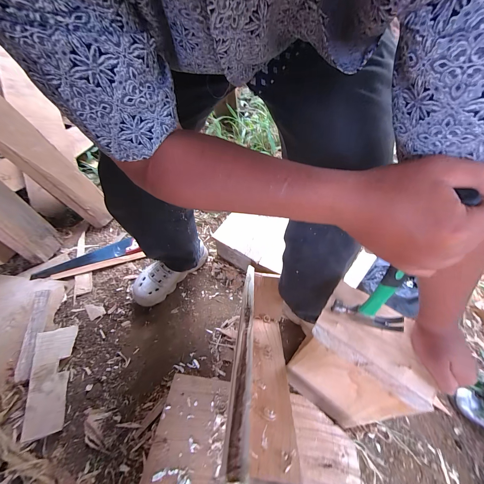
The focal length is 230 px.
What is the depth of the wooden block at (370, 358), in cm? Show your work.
Opposite edges: (311, 333), (433, 410)
Actual span ≈ 28.6 cm
Span in the image = √((433 − 311)² + (410 − 333)²) = 144 px
Depth = focal length × actual span ÷ span in the image = 230 × 28.6 ÷ 144 = 45.7 cm
